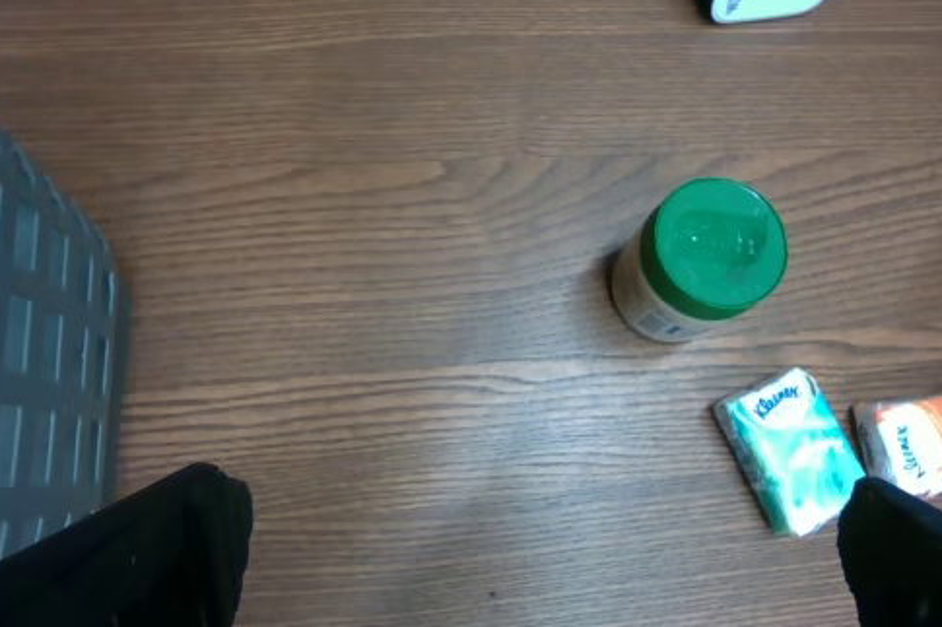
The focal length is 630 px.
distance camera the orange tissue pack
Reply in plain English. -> The depth at the orange tissue pack is 334 millimeters.
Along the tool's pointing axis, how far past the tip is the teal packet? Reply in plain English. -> The fingertips would draw level with the teal packet after a forward move of 178 millimeters.
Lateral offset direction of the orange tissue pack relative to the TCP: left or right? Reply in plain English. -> Aligning the TCP with the orange tissue pack requires a shift to the right.
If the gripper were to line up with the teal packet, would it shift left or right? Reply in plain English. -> Horizontally, the teal packet is offset from the gripper to the right.
